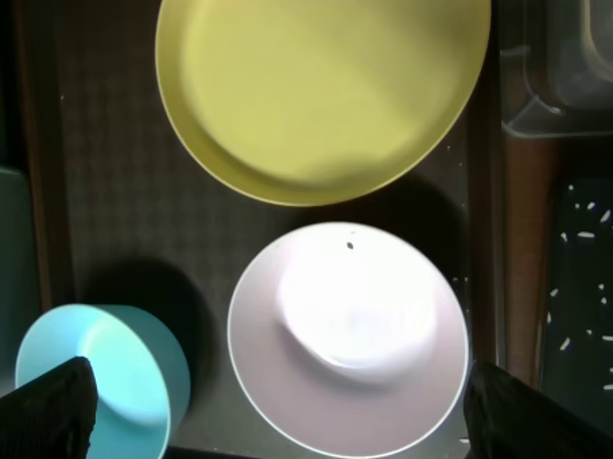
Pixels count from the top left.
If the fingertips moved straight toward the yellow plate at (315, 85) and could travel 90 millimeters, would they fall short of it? yes
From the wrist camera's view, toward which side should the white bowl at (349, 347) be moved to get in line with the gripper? left
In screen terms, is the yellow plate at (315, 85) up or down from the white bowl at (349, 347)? up
